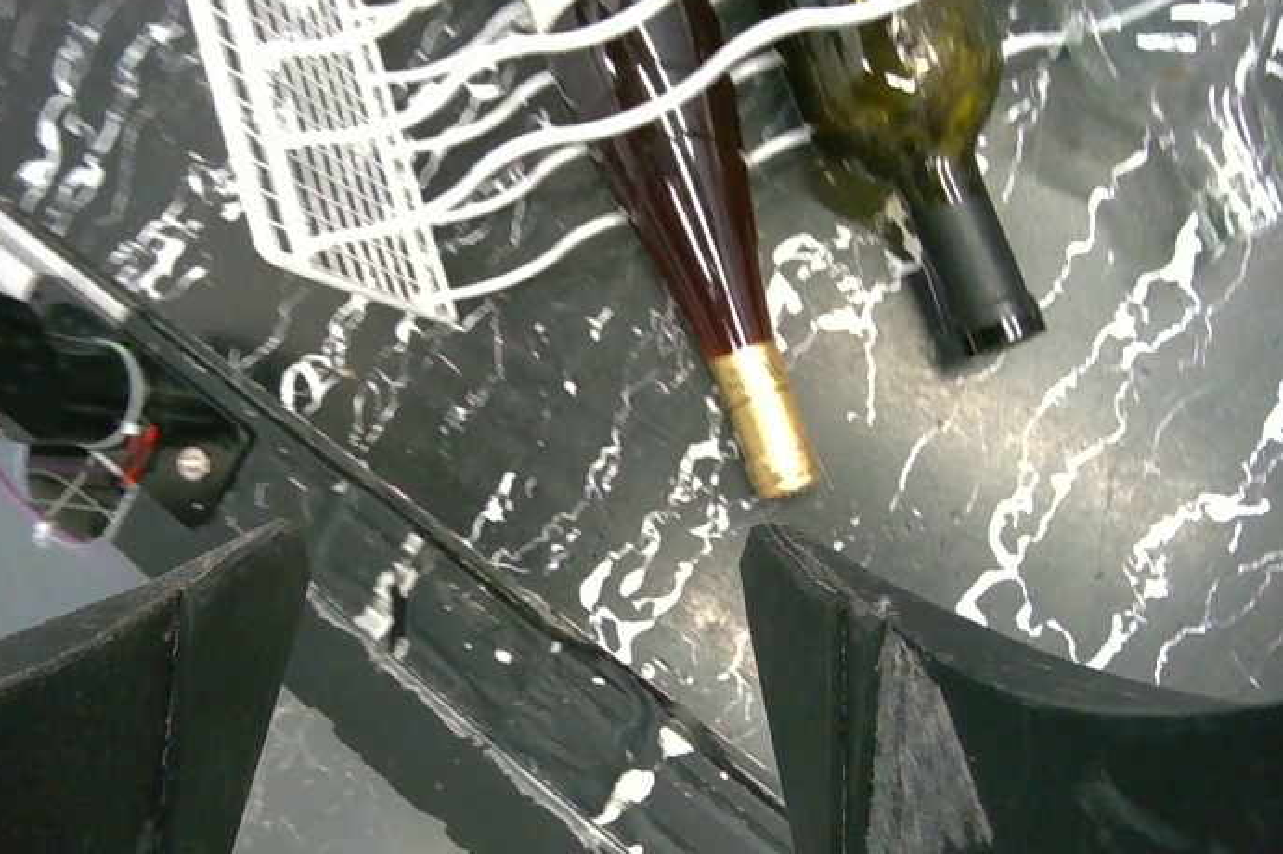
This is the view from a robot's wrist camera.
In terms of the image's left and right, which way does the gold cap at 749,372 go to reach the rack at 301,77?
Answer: left
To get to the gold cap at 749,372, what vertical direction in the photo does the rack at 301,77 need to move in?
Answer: down
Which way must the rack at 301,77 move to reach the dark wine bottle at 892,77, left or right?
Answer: right
